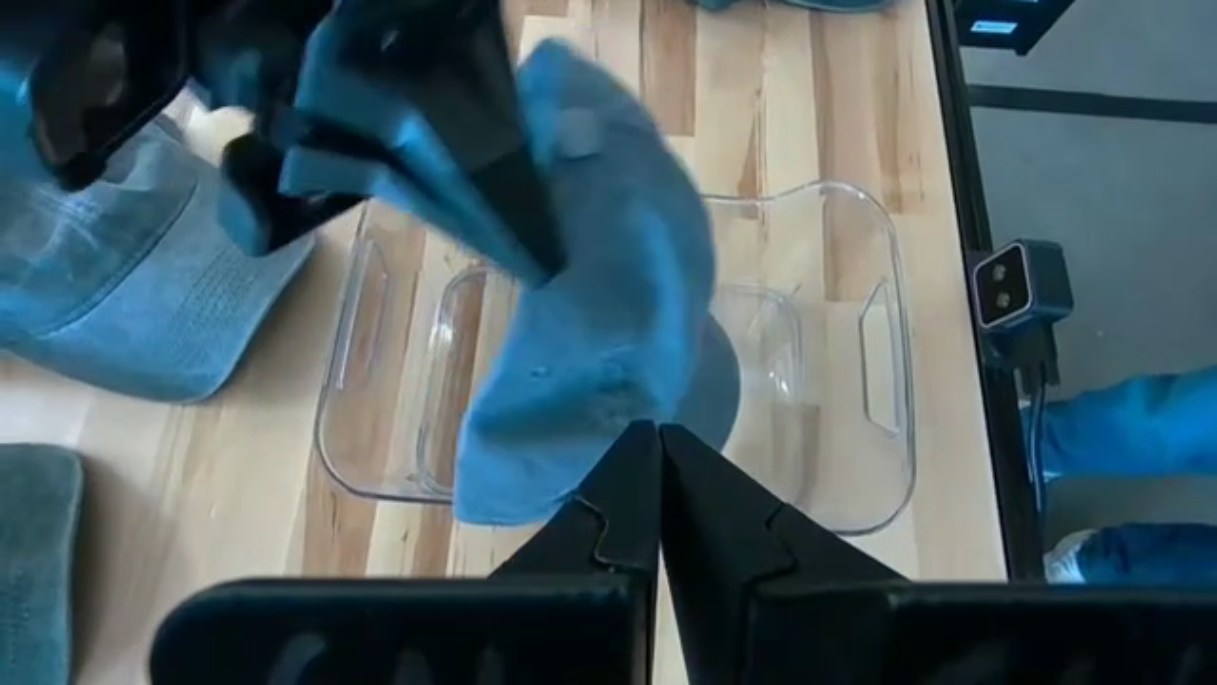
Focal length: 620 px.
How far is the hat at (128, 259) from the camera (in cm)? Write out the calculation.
Real size ≈ 15.0 cm
Opposite edges: (56, 369), (196, 156)
Apparent size = √((196 − 56)² + (369 − 156)²) = 255 px
Distance = focal length × real size / apparent size = 620 × 15.0 / 255 = 36.5 cm
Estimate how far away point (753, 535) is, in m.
0.07
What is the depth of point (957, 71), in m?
0.47
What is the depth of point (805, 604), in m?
0.05
